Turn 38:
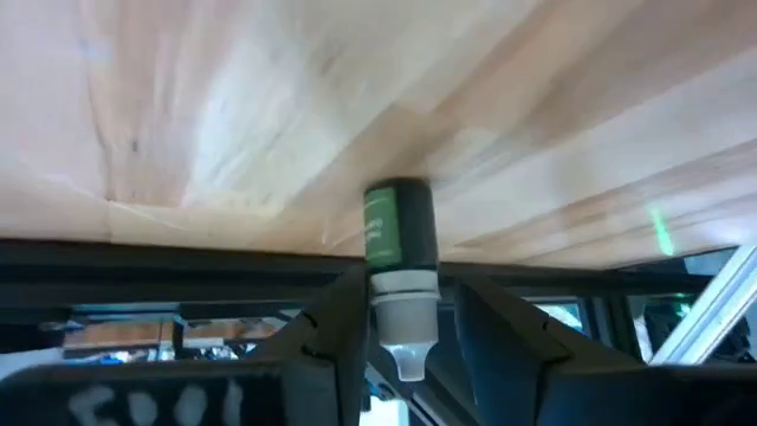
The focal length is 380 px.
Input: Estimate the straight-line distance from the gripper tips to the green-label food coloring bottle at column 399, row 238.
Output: 19 mm
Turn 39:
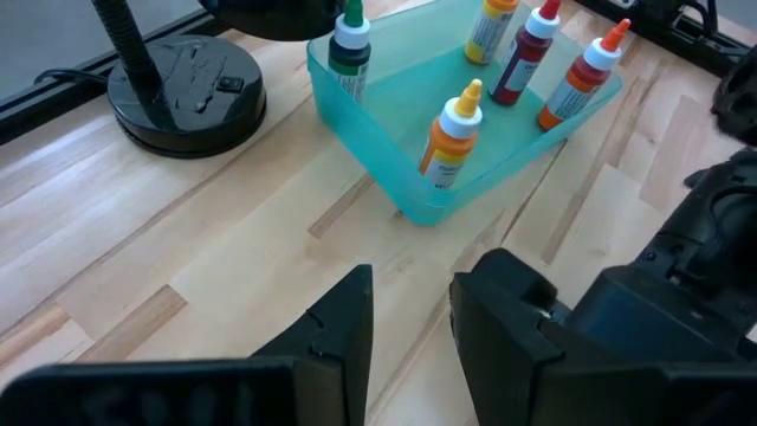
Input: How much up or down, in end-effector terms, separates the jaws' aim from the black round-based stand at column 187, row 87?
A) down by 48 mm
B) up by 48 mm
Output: B) up by 48 mm
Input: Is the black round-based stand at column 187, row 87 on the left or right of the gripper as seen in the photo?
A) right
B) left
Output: B) left
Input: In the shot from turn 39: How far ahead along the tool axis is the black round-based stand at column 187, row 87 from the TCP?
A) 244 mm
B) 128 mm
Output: A) 244 mm
